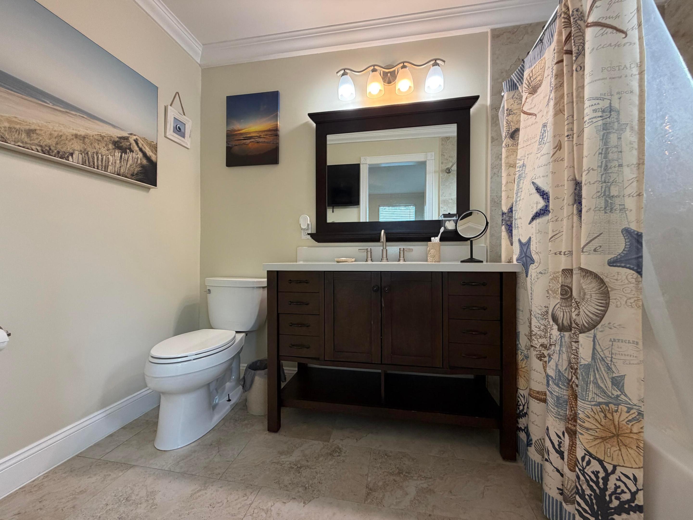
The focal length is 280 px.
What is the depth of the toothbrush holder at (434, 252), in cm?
159.0
